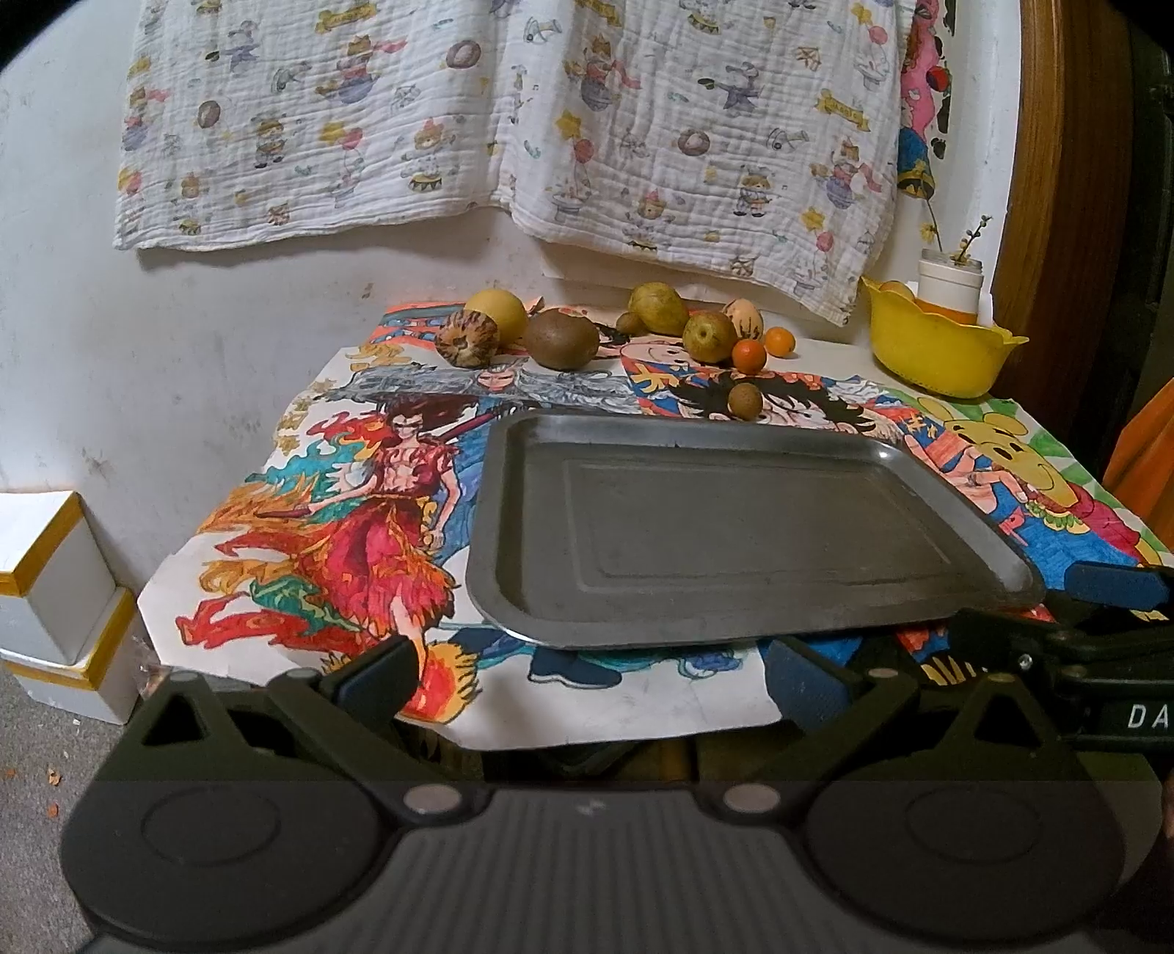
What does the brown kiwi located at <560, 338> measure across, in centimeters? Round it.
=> 6 cm
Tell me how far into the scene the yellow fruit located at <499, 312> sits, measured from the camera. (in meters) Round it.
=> 0.45 m
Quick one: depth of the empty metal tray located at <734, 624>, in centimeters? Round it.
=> 20 cm
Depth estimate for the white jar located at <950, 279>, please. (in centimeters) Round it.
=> 47 cm
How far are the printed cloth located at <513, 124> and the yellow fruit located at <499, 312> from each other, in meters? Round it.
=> 0.22 m
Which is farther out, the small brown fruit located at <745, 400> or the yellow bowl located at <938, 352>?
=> the yellow bowl
